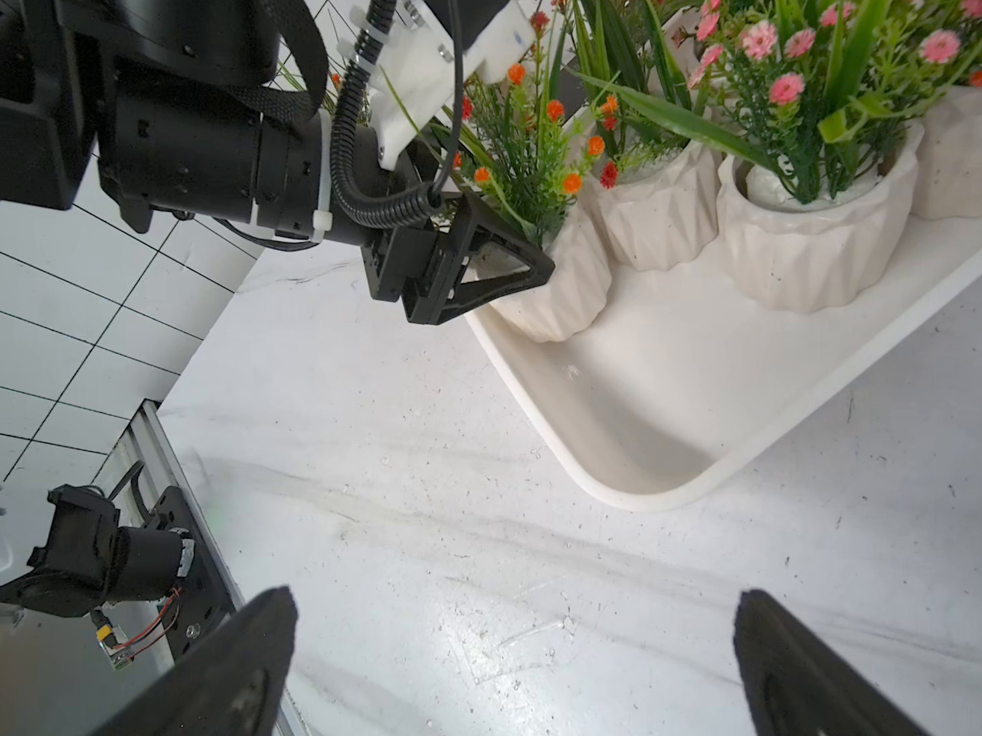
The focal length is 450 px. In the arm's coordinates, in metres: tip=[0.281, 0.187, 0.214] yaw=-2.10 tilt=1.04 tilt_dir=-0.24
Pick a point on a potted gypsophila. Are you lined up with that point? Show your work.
Potted gypsophila: at (652, 189)
Spot straight below the gripper: (671, 623)
Offset right in the image ≈ 0.036 m, ignoring height (the point only appears left of the landing spot because of the viewpoint)
Offset up in the image ≈ 0.216 m
Image right, in the arm's axes = (cos(yaw), sin(yaw)) = (cos(-2.10), sin(-2.10)) = (-0.505, -0.863)
Image up, in the arm's axes = (-sin(yaw), cos(yaw)) = (0.863, -0.505)
Move = offset right × image right + offset up × image up = 0.036 × (-0.505, -0.863) + 0.216 × (0.863, -0.505) = (0.168, -0.140) m
Target = tip + move = (0.281, 0.187) + (0.168, -0.140) = (0.449, 0.047) m
Length of the move = √(0.168² + (-0.140)²) = 0.219 m
Lined up (within 0.02 m)? 0.219 ≥ 0.02, so no
